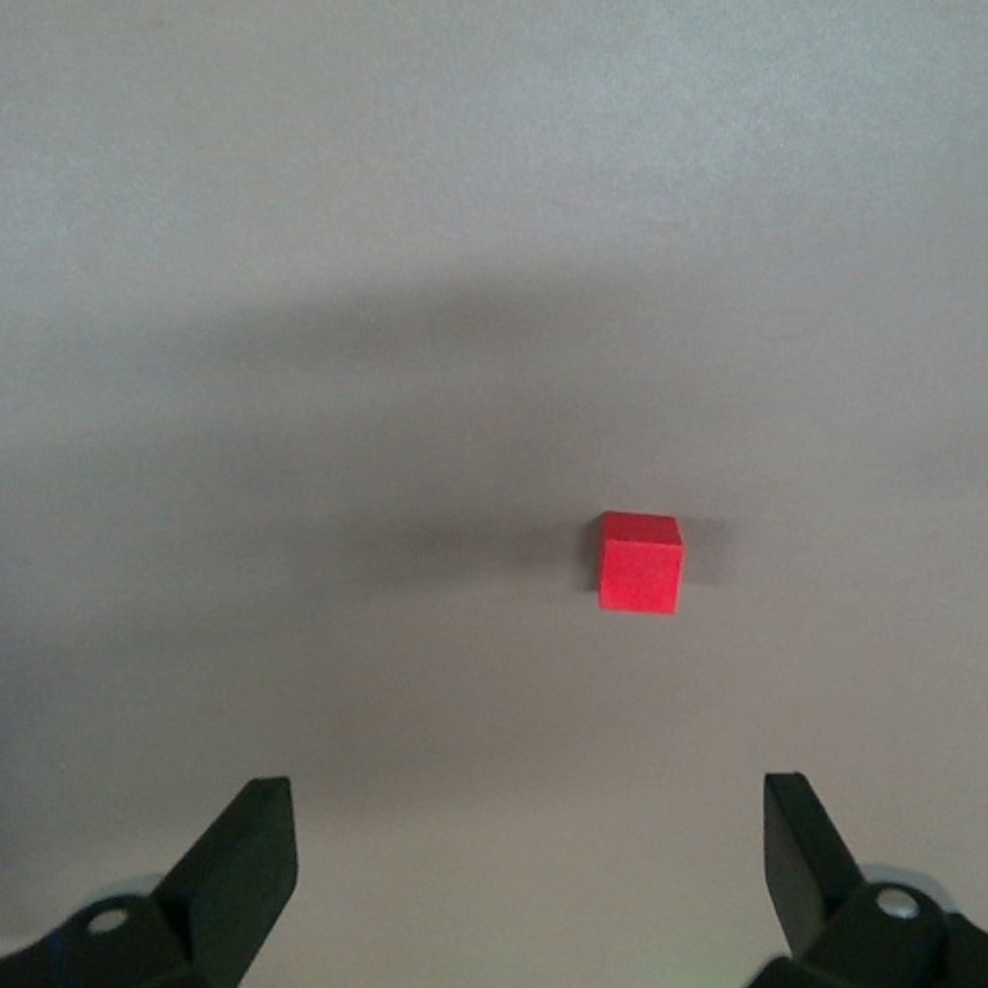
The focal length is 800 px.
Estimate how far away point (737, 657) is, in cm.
41.4
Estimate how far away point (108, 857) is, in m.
0.461
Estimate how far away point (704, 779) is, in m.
0.441
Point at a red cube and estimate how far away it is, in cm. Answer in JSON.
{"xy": [643, 560], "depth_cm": 35.8}
